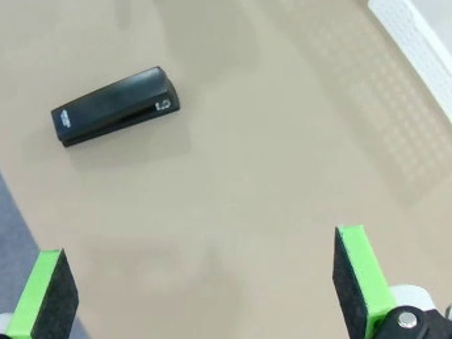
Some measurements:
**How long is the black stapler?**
11.4 cm.

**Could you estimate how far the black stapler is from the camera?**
42.0 cm.

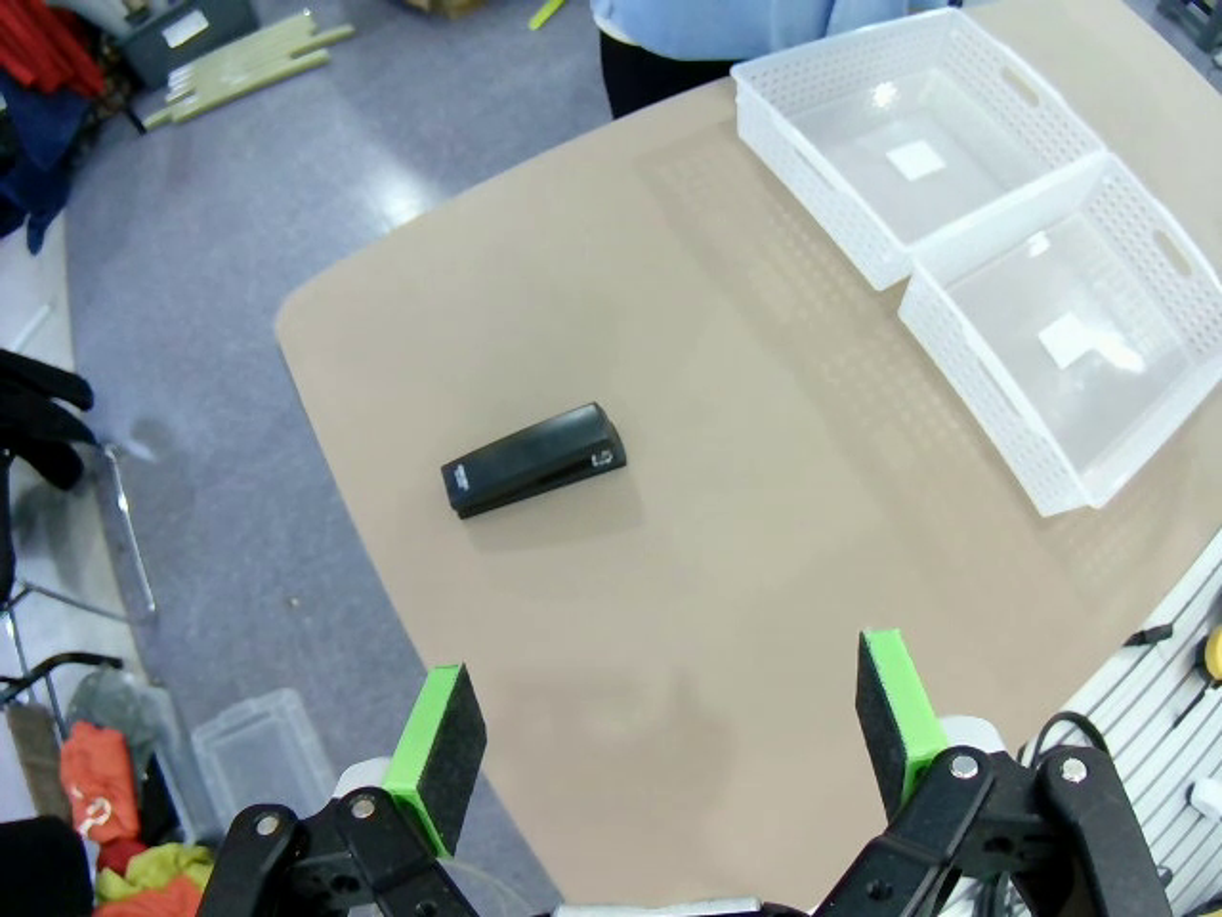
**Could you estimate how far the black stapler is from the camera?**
42.7 cm.

